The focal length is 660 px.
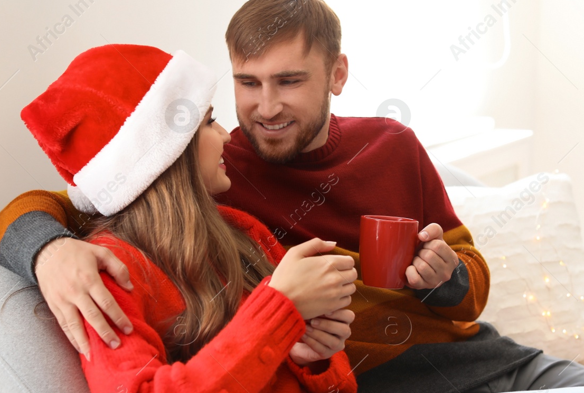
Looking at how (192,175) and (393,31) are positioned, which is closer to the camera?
(192,175)

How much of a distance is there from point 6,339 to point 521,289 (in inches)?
49.8

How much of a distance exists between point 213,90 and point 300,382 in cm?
50

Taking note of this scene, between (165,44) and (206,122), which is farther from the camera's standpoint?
(165,44)

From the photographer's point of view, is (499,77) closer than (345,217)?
No

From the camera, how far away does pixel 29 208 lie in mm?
1023

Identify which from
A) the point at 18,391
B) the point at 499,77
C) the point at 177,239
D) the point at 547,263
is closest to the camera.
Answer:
the point at 18,391

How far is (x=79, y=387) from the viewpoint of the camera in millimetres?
870

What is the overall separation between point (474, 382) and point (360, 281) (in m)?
0.30

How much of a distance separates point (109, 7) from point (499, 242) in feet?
3.64

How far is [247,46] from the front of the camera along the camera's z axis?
1315 mm

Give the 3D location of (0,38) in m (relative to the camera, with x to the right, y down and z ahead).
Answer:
(-0.53, -0.29, 1.22)

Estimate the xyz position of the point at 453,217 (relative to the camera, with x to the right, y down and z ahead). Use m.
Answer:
(0.37, 0.05, 1.53)

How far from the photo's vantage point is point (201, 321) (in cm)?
96

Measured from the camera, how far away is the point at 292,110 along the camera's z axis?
1357 millimetres

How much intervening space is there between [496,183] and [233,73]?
209cm

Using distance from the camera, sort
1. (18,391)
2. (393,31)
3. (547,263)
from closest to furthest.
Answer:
(18,391), (547,263), (393,31)

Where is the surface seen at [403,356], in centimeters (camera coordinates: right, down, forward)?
(22, 32, 132)

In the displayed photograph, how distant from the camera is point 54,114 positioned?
3.22 ft

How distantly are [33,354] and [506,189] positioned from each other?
133cm

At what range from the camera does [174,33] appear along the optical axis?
1.63m

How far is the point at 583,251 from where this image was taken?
70.8 inches

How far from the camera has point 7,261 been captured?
3.22ft
